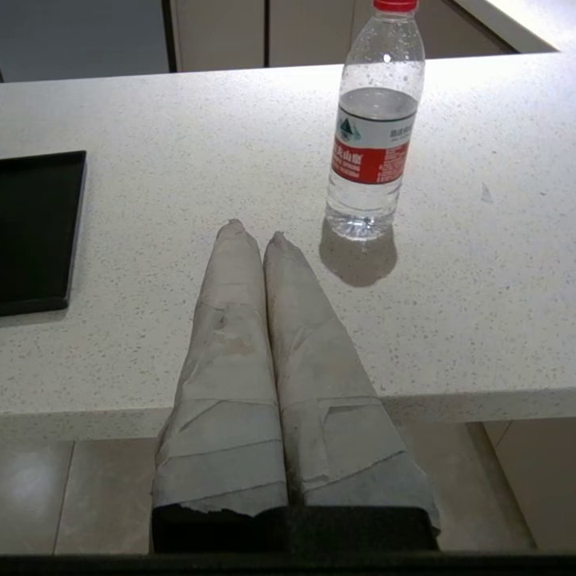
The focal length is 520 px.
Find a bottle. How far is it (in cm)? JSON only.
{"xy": [374, 136], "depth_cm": 39.5}
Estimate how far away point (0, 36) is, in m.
1.681
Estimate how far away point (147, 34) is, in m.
1.687
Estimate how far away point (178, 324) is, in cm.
40.2
